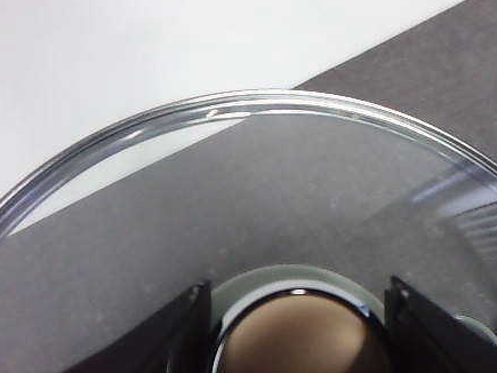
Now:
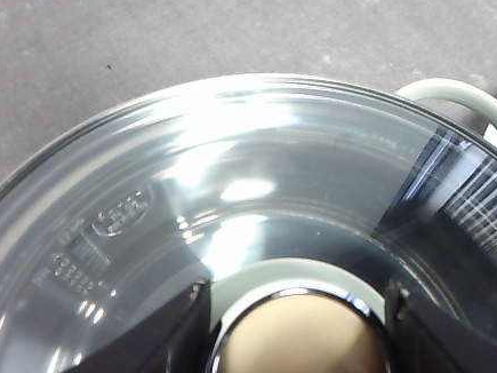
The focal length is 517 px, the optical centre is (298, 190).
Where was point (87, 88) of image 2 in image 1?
hidden
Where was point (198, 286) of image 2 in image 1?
on the gripper
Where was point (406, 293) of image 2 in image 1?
on the gripper
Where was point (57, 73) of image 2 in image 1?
hidden
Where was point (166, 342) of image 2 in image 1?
on the gripper
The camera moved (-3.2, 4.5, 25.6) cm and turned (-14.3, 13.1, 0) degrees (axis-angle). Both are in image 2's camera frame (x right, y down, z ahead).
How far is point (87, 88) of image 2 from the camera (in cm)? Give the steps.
Same point in image 1: hidden, so can't triangulate
Depth ≈ 35.8 cm
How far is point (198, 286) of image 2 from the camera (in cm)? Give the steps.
Same point in image 1: it moves with the camera, so can't triangulate
Depth ≈ 12.7 cm
